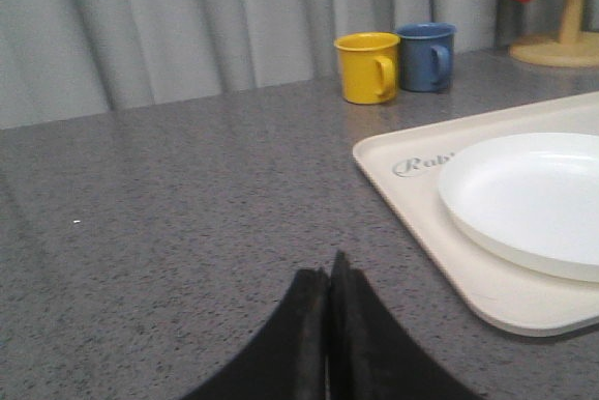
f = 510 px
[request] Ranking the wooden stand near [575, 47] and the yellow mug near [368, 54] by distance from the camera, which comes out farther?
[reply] the wooden stand
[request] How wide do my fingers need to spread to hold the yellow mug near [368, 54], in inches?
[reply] 2.8 inches
